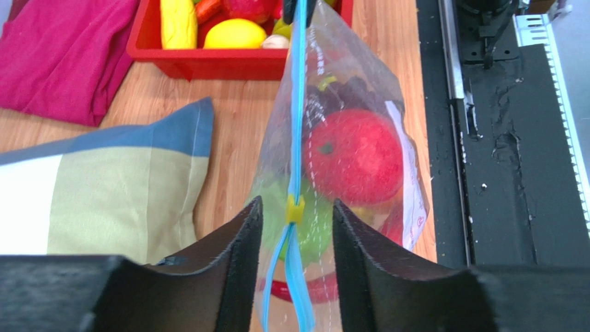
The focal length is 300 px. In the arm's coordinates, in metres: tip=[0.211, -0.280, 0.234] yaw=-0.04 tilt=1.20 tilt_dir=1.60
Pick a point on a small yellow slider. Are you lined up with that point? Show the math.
Small yellow slider: at (296, 209)
Where the gripper would land if lowered vertically: (300, 209)
Error right in the picture ≈ -0.002 m
Error up in the picture ≈ 0.001 m
Picture right, in the arm's axes = (cos(yaw), sin(yaw)) = (cos(-0.04), sin(-0.04)) = (0.999, -0.040)
Picture up, in the arm's axes = (-sin(yaw), cos(yaw)) = (0.040, 0.999)
Move = error right × picture right + error up × picture up = -0.002 × (0.999, -0.040) + 0.001 × (0.040, 0.999) = (-0.002, 0.001) m
Target = tip + move = (0.211, -0.280) + (-0.002, 0.001) = (0.209, -0.279) m
Length of the move = √((-0.002)² + 0.001²) = 0.002 m
Lined up (within 0.02 m)? 0.002 < 0.02, so yes
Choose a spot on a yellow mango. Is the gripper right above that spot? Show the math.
Yellow mango: at (235, 32)
Where the gripper would land if lowered vertically: (300, 209)
Error right in the picture ≈ -0.114 m
Error up in the picture ≈ 0.261 m
Picture right, in the arm's axes = (cos(yaw), sin(yaw)) = (cos(-0.04), sin(-0.04)) = (0.999, -0.040)
Picture up, in the arm's axes = (-sin(yaw), cos(yaw)) = (0.040, 0.999)
Move = error right × picture right + error up × picture up = -0.114 × (0.999, -0.040) + 0.261 × (0.040, 0.999) = (-0.103, 0.265) m
Target = tip + move = (0.211, -0.280) + (-0.103, 0.265) = (0.108, -0.015) m
Length of the move = √((-0.103)² + 0.265²) = 0.284 m
Lined up (within 0.02 m)? 0.284 ≥ 0.02, so no
